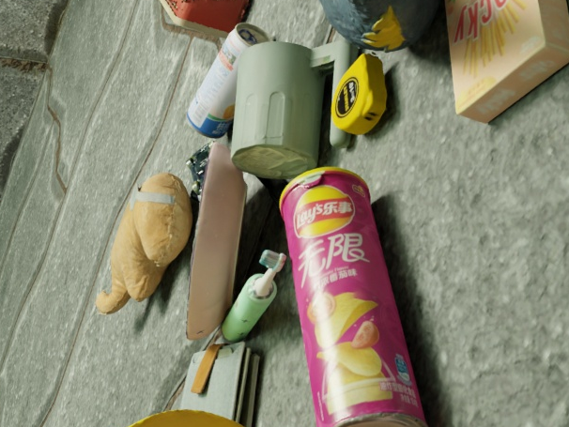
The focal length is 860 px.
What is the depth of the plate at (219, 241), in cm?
83.3
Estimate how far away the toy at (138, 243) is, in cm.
108.2
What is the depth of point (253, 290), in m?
0.71
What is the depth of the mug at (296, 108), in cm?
78.1
